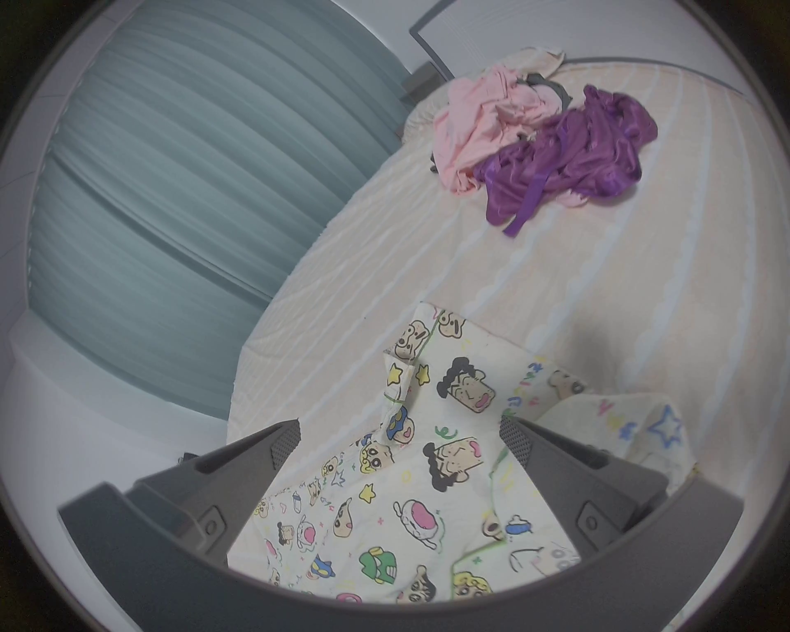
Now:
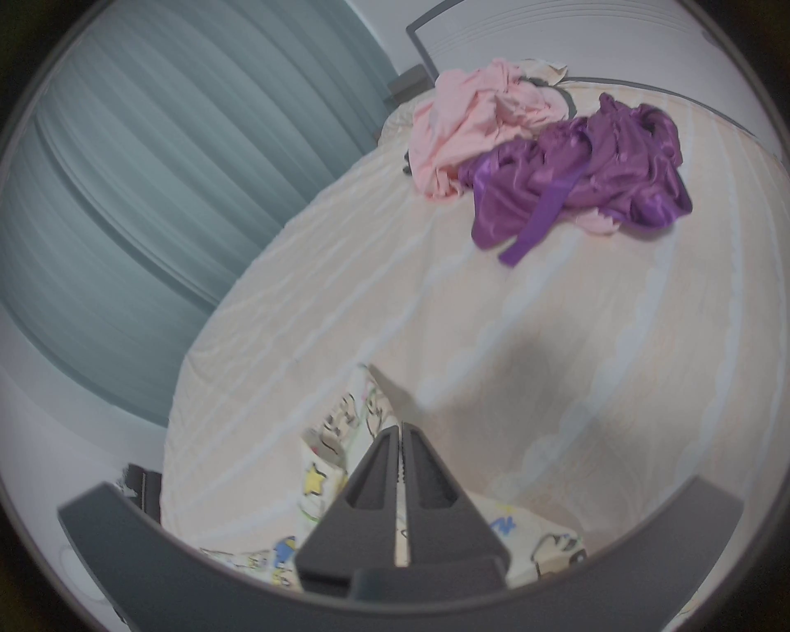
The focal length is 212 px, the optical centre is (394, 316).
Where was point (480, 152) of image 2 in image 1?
[488, 155]
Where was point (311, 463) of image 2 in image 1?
[392, 364]
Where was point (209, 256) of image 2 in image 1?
[257, 259]
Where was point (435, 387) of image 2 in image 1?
[468, 310]
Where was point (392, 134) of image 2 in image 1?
[415, 133]
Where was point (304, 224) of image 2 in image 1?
[348, 222]
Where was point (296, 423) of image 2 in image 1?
[370, 356]
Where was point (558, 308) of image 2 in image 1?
[542, 255]
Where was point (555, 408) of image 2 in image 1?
[542, 310]
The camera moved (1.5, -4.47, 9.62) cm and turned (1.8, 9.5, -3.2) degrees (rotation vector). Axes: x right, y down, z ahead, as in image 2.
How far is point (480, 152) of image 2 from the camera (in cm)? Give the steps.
In image 1: (488, 155)
Lens distortion: too large to triangulate
Depth ≈ 20.4 cm
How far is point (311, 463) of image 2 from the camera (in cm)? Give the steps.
In image 1: (392, 364)
Lens distortion: too large to triangulate
Depth ≈ 12.0 cm
